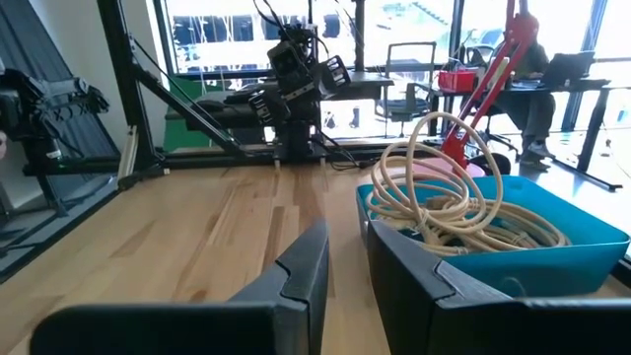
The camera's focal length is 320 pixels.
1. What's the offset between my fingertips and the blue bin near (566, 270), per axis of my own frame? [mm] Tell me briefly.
239mm right, 147mm down and 174mm forward, gripper frame.
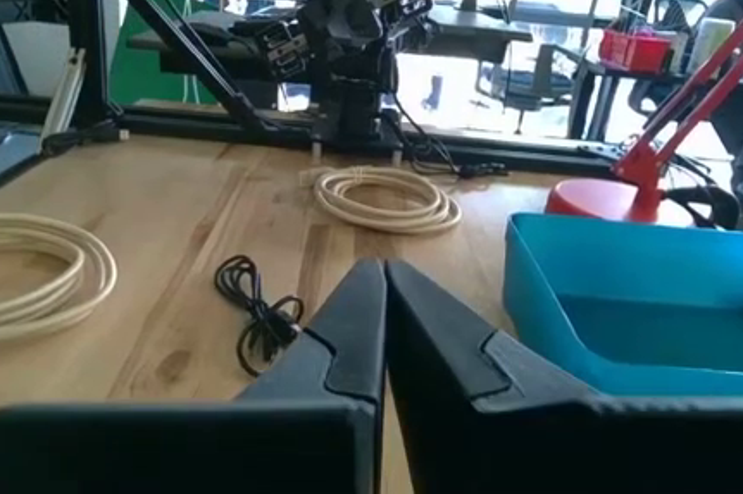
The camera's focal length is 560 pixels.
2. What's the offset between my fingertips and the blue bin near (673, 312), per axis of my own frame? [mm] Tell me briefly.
266mm right, 203mm down and 295mm forward, gripper frame.
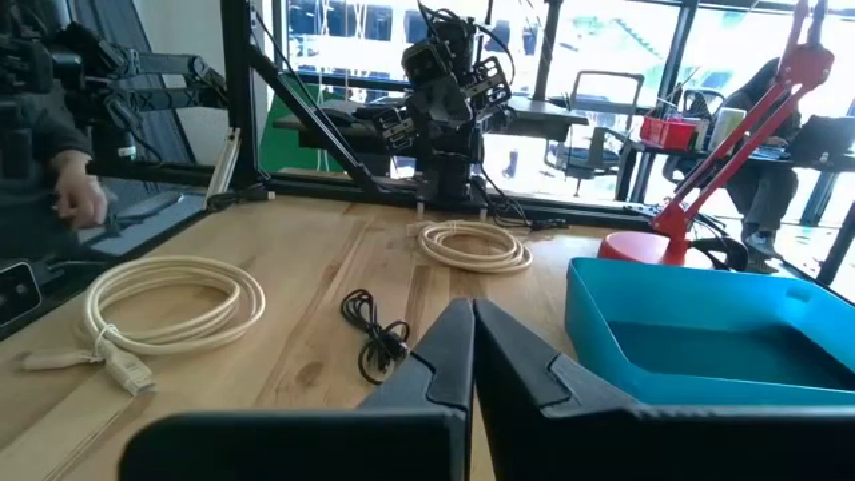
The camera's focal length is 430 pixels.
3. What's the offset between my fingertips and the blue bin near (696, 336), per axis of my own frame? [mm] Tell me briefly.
264mm right, 198mm down and 294mm forward, gripper frame.
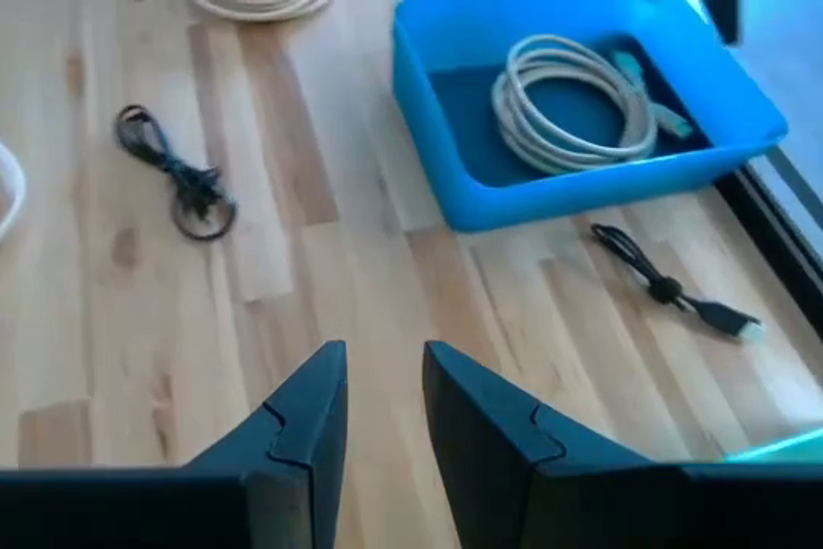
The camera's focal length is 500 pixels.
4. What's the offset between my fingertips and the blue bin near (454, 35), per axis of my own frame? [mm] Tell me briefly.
83mm right, 99mm up and 372mm forward, gripper frame.
